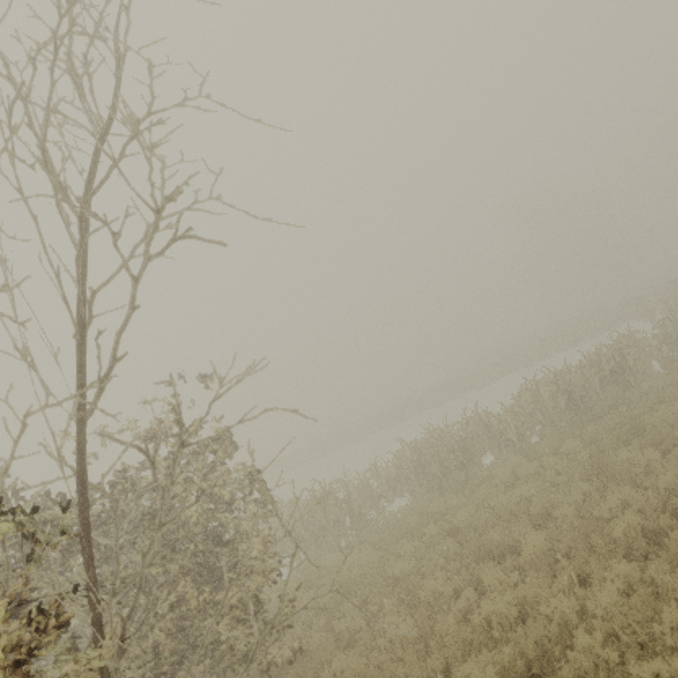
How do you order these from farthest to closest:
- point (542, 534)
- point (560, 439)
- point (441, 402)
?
point (441, 402) > point (560, 439) > point (542, 534)

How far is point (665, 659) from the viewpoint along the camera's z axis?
545 cm

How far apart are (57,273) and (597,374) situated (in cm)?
1599

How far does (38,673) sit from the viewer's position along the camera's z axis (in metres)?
4.15

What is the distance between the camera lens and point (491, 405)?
1295 inches

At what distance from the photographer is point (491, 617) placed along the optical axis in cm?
742

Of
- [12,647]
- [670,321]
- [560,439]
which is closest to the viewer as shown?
[12,647]

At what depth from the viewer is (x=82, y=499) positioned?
4168 mm

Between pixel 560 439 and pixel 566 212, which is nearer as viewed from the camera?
pixel 560 439

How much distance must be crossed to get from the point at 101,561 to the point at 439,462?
953 cm

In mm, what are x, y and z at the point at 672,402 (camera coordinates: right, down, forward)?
(8315, 1551, 12536)

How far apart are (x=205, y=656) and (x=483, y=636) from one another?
4.29 m

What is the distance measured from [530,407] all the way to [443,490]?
175 inches

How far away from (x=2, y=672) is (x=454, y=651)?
5782mm

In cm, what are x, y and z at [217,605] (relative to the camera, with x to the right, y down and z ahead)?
(-187, 414, 887)

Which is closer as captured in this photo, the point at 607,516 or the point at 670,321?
the point at 607,516

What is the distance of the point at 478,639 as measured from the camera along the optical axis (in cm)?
732

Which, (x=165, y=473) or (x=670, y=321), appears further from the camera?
(x=670, y=321)

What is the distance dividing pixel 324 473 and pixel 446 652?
32.7m

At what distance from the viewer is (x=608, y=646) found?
612cm
